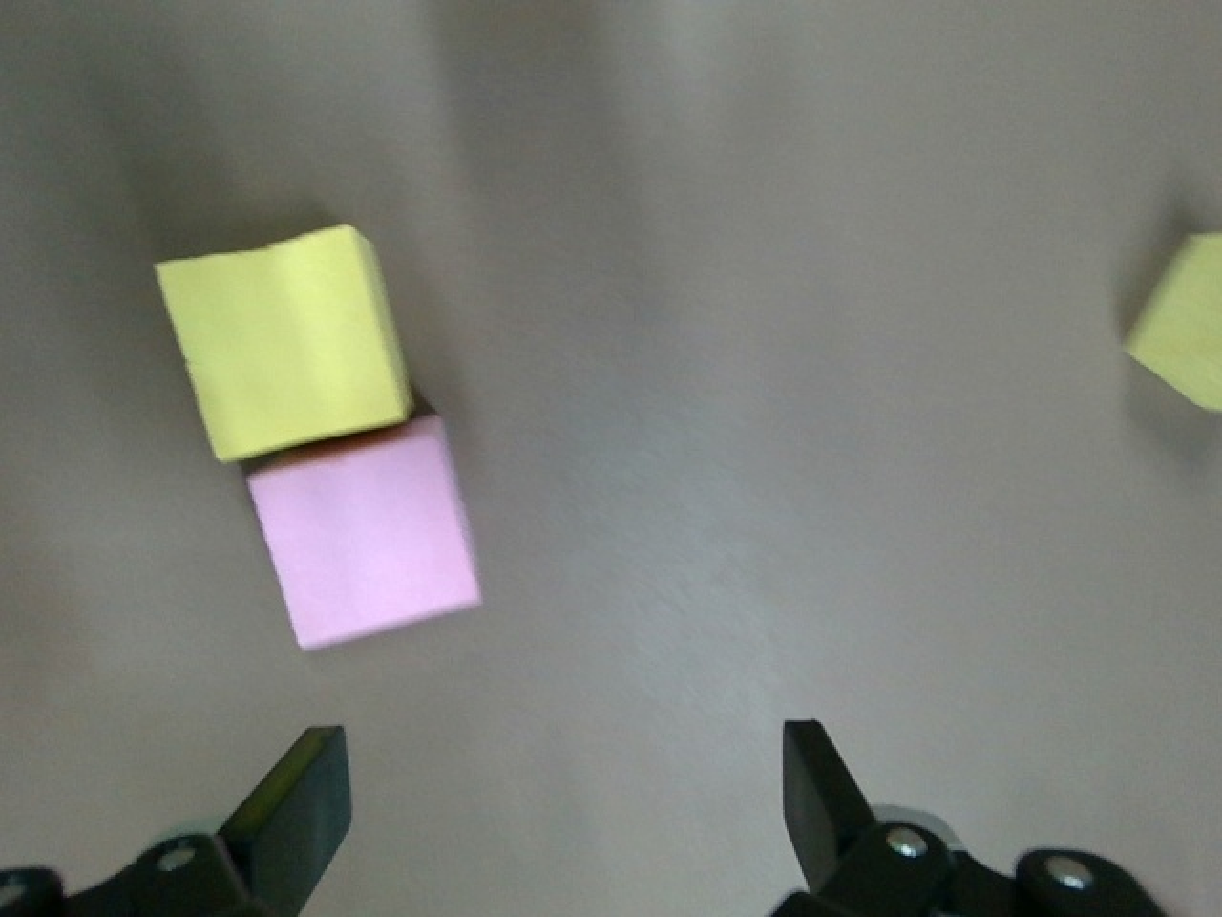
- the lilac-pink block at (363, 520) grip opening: 6.2 cm
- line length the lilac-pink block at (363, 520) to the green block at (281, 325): 6.6 cm
